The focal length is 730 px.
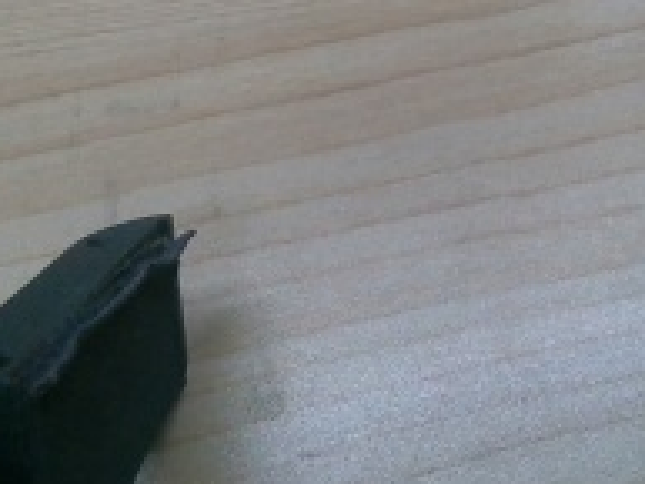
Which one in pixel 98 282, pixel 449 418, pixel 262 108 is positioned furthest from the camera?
pixel 262 108

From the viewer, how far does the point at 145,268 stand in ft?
0.269

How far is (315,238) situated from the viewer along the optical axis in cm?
11.2

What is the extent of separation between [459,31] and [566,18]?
2.0 cm

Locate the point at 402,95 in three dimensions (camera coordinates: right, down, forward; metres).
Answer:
(0.014, -0.025, 0.122)

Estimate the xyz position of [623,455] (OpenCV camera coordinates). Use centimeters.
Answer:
(4.1, 2.9, 9.6)

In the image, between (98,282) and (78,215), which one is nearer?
(98,282)

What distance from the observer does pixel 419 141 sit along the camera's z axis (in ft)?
0.386

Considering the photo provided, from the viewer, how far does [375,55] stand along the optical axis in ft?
0.413

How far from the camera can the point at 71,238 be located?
11.7 cm

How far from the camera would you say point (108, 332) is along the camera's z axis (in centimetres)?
7.5

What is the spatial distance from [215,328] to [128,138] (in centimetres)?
3.7

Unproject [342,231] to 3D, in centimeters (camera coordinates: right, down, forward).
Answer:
(0.3, -0.2, 11.2)

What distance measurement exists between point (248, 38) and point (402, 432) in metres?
0.074

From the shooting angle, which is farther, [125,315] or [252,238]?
[252,238]

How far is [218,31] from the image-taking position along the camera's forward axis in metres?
0.131

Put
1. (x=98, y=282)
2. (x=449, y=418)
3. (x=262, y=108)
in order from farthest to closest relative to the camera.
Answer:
(x=262, y=108) → (x=449, y=418) → (x=98, y=282)

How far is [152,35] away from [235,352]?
0.203 feet

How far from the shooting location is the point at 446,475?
0.097 m

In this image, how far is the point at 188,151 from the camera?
0.121 metres

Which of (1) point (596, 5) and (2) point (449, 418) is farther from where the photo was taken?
(1) point (596, 5)

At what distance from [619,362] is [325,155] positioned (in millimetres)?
55
